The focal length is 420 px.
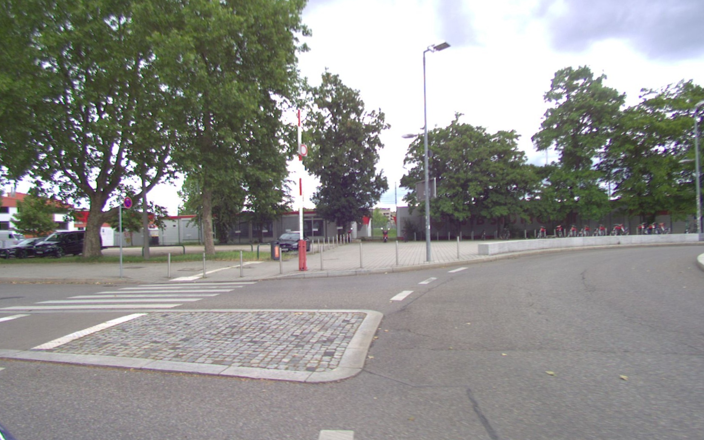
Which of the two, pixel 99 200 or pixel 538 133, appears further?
pixel 538 133

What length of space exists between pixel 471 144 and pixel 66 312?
3382 cm

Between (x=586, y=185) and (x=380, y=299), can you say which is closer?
(x=380, y=299)

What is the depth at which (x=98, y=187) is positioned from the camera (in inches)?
988

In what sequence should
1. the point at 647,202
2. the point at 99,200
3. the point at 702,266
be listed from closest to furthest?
the point at 702,266 → the point at 99,200 → the point at 647,202

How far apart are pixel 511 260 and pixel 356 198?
23.3 meters

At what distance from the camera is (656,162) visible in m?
38.3

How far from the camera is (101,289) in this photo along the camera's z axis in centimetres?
1475

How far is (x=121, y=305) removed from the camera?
9900 mm

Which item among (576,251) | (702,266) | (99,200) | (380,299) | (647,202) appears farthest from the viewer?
(647,202)

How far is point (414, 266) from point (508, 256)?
5058 mm

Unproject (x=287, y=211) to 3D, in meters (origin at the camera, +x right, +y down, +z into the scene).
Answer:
(-6.74, -0.79, 43.91)

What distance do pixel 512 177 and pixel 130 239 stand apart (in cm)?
4254

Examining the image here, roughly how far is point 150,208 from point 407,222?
26217 millimetres

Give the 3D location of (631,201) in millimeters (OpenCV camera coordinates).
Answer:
(23958, -1511, 37342)

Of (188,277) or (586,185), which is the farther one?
(586,185)

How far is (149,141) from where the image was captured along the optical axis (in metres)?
20.3

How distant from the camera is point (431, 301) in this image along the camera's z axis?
9.22 m

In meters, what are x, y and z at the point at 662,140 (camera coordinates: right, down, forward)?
(24.74, -6.17, 34.84)

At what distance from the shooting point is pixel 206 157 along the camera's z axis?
68.7 feet

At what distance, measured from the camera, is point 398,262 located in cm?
1944

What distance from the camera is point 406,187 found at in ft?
134

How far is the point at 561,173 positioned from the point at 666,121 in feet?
26.7
